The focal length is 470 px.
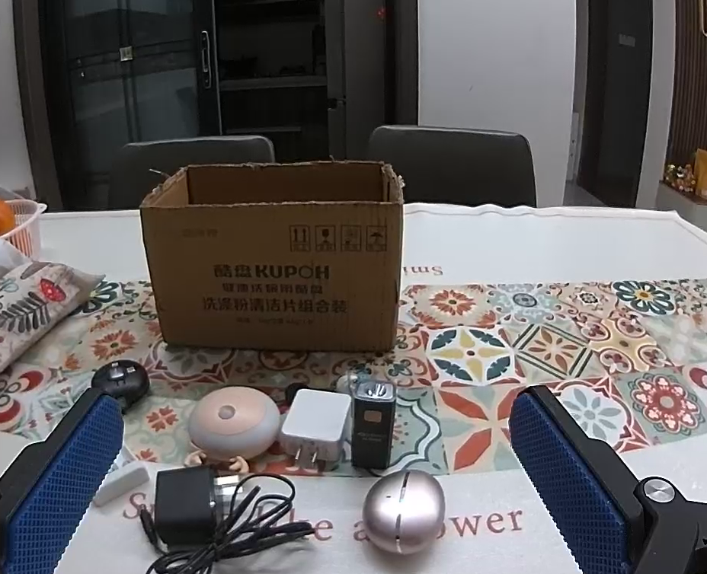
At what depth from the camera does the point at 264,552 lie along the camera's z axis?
0.850 ft

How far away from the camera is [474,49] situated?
1414mm

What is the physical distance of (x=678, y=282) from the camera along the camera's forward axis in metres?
0.566

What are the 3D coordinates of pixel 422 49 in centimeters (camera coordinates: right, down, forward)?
(24.3, -78.5, 141.5)

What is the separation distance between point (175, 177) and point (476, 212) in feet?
1.723

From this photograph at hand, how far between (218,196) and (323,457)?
329 millimetres

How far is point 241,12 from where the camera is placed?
9.972ft

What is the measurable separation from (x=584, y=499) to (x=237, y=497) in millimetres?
267

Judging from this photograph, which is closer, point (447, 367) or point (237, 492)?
point (237, 492)

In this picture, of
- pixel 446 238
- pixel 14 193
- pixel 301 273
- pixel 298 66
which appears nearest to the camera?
pixel 301 273

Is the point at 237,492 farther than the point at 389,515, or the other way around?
the point at 237,492

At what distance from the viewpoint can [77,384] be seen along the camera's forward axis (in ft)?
1.264

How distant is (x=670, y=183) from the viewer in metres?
2.271

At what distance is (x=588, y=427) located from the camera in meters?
0.349

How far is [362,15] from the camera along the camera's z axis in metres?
1.548

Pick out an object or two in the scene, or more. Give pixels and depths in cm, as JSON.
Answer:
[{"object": "black round gadget", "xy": [121, 381], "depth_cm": 36.1}, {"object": "dark small box", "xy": [372, 427], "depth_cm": 30.5}, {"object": "white plug", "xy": [313, 422], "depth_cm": 33.8}, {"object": "open cardboard box", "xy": [277, 266], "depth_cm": 40.5}]

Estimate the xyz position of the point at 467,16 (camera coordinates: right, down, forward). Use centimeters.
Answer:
(40.1, -89.7, 135.7)

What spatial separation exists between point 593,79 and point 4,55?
3.808 meters
